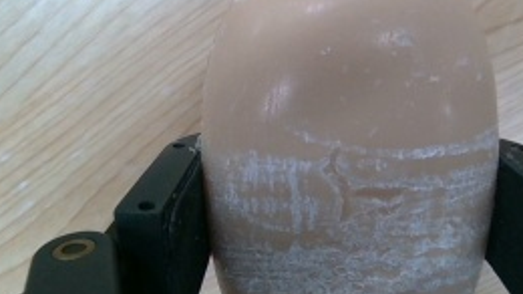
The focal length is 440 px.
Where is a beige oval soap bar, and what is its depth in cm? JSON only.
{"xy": [351, 119], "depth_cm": 6.7}
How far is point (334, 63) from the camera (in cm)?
6.6
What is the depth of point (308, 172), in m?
0.07
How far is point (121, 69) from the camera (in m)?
0.12
